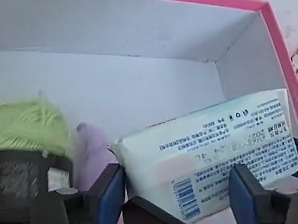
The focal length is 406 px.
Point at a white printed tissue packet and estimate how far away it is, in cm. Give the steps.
Location: (225, 139)
Endpoints: (197, 112), (229, 208)
Size in the image = √((229 - 197)² + (208 - 112)²) = 101 px
Real size ≈ 4.2 cm
Distance from the camera = focal length · real size / size in the image = 406 · 4.2 / 101 = 16.9 cm
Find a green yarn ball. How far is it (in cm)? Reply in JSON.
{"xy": [22, 123], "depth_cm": 26.7}
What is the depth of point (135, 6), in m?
0.347
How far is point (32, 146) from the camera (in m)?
0.262
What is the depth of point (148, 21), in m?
0.370
